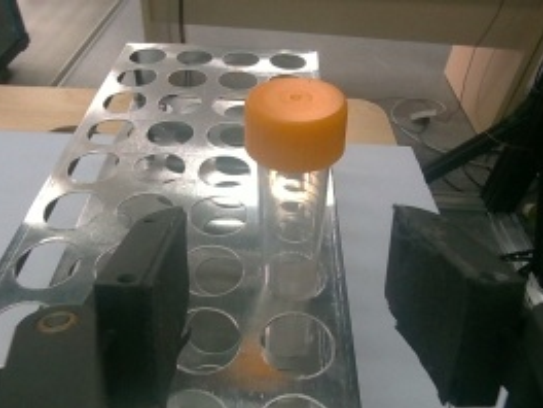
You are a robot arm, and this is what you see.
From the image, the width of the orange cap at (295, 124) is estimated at 21mm.
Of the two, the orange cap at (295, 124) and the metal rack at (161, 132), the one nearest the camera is the orange cap.
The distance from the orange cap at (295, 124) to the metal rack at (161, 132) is 114mm.
